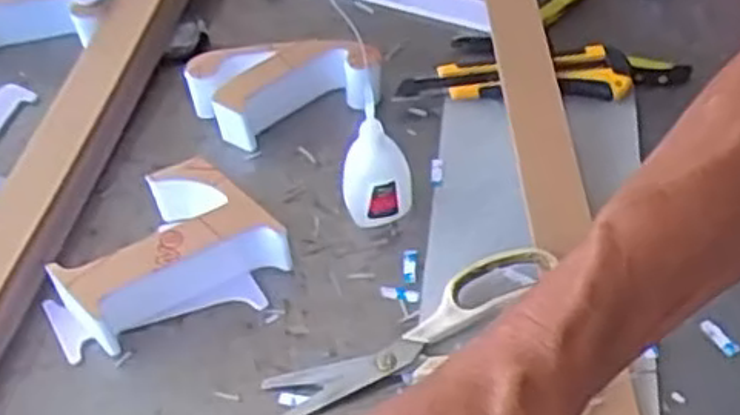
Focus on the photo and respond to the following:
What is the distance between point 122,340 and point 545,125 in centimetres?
32.2

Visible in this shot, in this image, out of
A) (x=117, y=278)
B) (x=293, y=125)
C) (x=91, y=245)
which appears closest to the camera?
(x=117, y=278)

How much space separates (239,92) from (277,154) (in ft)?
0.170

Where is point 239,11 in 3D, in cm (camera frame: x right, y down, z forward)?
(-11.3, -17.0, 80.4)

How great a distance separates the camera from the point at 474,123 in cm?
66.6

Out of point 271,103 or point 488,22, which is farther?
point 488,22

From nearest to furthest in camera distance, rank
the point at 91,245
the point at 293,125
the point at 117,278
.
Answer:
1. the point at 117,278
2. the point at 91,245
3. the point at 293,125

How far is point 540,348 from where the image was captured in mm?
292

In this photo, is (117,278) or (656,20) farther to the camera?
(656,20)

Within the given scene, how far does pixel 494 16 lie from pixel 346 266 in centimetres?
24.6

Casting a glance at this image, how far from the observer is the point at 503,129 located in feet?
2.170

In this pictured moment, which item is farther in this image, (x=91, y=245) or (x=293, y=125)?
(x=293, y=125)

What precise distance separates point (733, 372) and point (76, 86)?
487mm

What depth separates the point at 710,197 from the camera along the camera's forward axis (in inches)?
12.69

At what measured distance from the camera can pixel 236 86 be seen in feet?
2.155

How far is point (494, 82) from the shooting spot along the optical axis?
676 mm

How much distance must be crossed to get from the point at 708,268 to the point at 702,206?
22mm

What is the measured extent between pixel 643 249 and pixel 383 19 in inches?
18.98

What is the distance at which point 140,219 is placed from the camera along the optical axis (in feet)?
2.092

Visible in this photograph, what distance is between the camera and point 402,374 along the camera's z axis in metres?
0.543

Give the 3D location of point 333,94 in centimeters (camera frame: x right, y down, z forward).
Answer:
(-2.8, -8.5, 70.3)

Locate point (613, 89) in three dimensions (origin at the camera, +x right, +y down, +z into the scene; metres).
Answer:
(0.175, -0.085, 0.669)

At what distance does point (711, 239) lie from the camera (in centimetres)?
32.1
